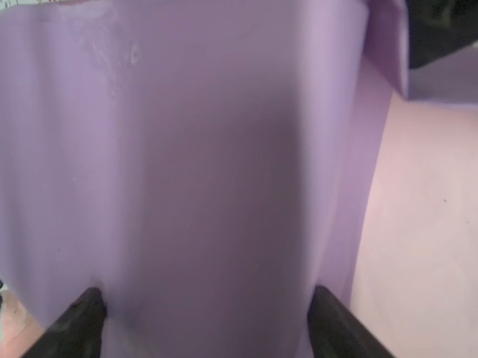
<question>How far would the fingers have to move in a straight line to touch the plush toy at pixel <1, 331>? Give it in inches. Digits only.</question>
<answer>9.4</answer>
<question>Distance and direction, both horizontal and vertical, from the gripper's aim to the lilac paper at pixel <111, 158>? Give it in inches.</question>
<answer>1.1 to the left / 1.8 up</answer>
